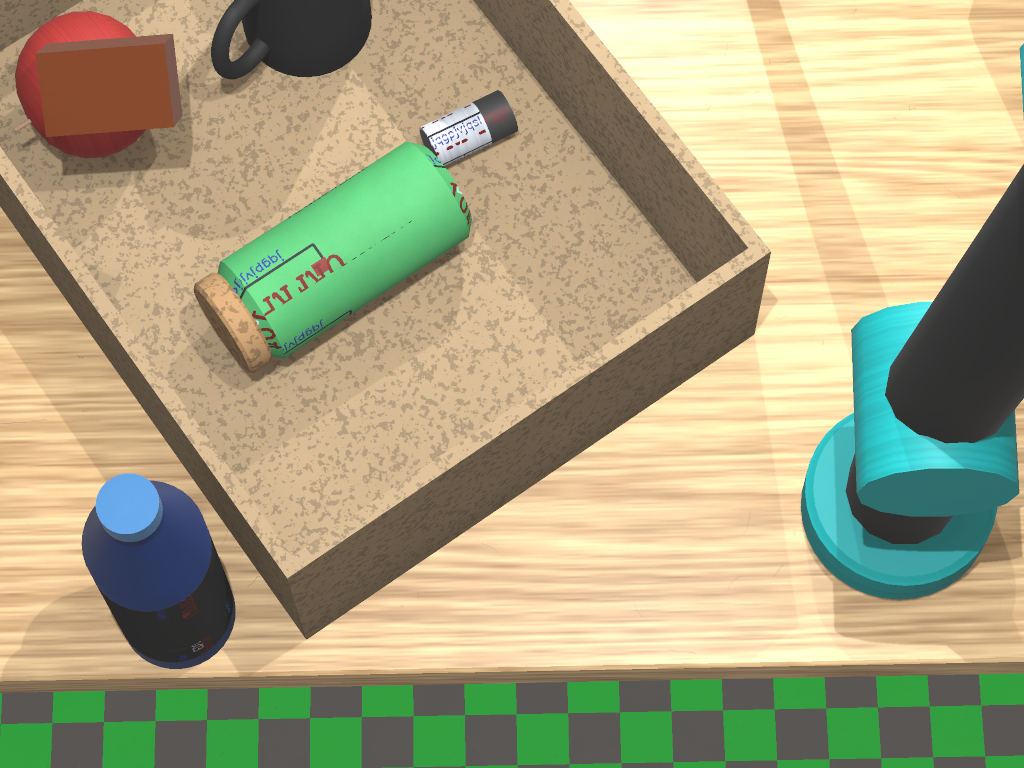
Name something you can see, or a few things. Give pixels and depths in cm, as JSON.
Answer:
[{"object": "mug", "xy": [292, 35], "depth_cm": 155.7}, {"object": "jar", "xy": [334, 256], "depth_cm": 150.2}]

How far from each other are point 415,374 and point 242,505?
0.181m

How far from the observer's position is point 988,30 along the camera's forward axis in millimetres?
1615

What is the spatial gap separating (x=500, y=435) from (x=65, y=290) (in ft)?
0.914

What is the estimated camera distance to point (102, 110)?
1.489 metres

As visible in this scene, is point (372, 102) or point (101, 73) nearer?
point (101, 73)

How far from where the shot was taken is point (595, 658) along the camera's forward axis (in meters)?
1.491

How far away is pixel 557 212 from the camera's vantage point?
157.6cm

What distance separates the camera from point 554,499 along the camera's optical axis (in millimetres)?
1522

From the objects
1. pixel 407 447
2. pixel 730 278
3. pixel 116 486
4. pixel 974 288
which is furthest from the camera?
pixel 407 447

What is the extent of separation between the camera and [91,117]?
58.65 inches

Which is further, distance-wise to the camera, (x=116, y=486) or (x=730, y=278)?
(x=730, y=278)

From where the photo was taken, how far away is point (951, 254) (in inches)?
61.74

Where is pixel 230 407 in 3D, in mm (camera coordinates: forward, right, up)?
(1538, -155, -13)

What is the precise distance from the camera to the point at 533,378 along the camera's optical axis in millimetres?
1542

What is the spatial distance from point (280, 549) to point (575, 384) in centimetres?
17.1

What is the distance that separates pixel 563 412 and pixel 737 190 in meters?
0.211

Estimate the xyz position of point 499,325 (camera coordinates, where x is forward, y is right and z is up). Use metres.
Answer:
(1.553, -0.007, 0.032)
